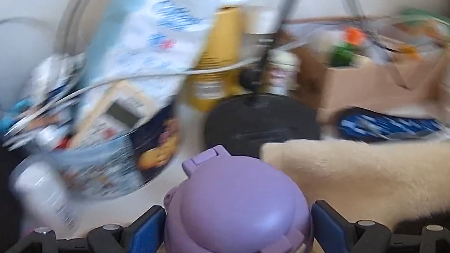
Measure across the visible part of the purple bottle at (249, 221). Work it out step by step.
True span ~ 6.3 cm
Endpoints: (167, 219), (311, 224)
Span in pixels = sqrt((311 - 167)**2 + (224 - 219)**2) = 144 px
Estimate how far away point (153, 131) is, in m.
0.349
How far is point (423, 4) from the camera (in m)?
0.589
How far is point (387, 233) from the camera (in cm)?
9.3
